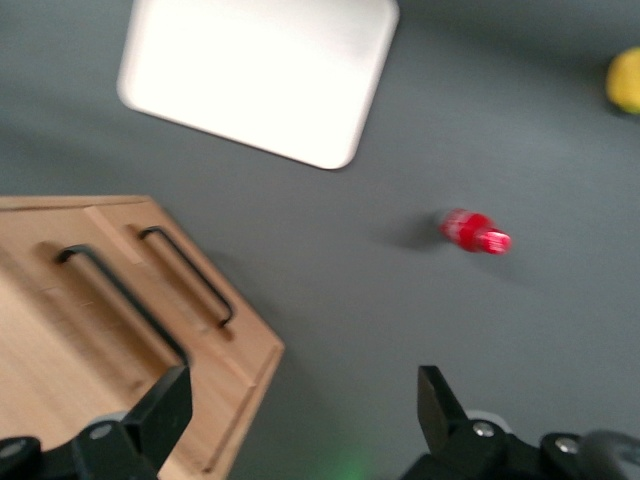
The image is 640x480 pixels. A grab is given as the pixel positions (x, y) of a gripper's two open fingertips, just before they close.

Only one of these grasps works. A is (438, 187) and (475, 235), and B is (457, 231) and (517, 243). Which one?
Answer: B

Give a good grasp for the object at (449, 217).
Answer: [[458, 252], [510, 216]]

